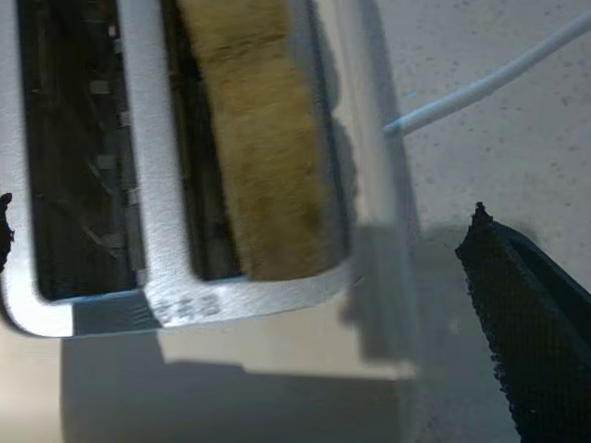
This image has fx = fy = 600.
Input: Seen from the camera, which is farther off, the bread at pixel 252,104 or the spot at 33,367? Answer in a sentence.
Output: Between the bread at pixel 252,104 and the spot at 33,367, the one lying at greater depth is the spot at 33,367.
